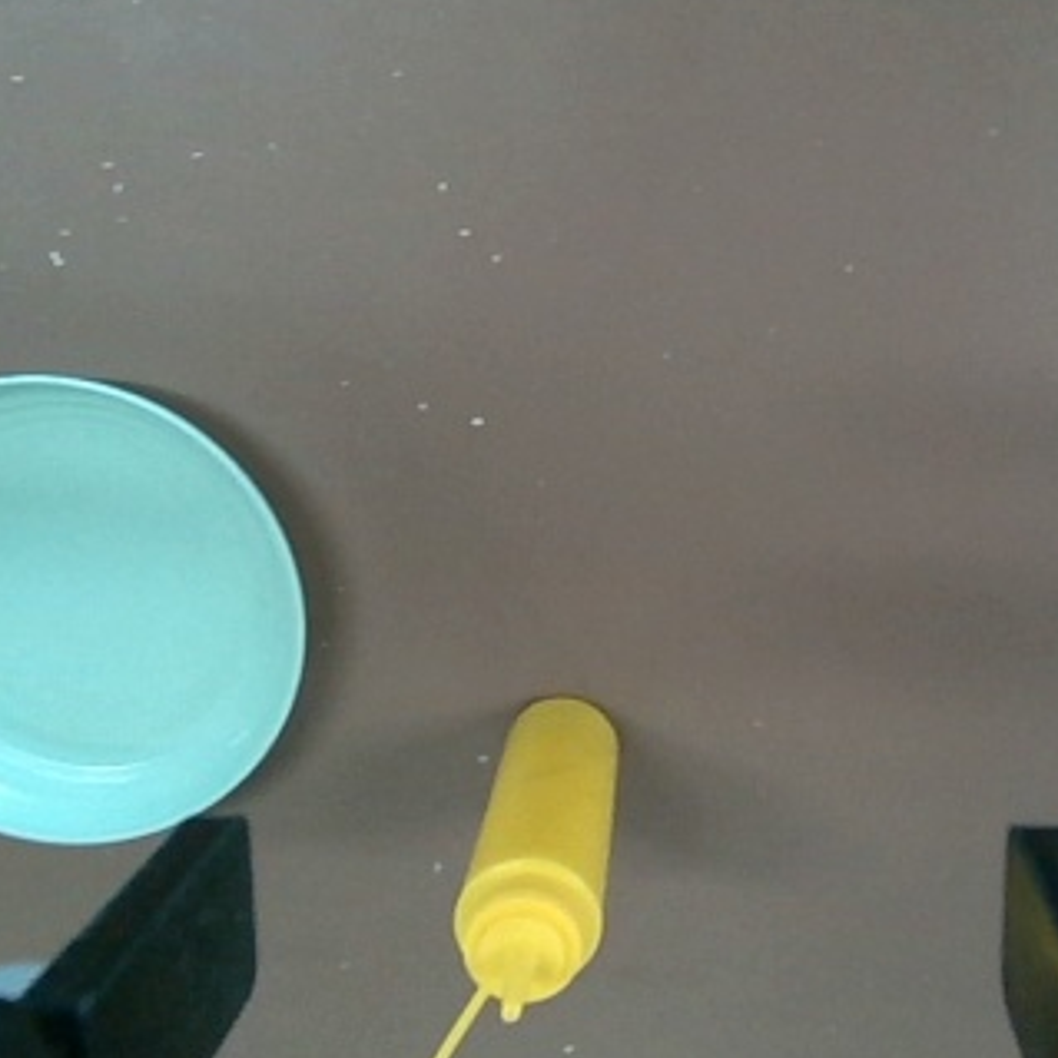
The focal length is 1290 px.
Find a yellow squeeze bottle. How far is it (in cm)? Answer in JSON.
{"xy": [529, 920], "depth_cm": 40.4}
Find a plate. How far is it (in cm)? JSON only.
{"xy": [48, 582], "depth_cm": 52.9}
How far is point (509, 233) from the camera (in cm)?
51.0
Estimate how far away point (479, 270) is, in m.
0.513
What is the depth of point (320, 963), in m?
0.569
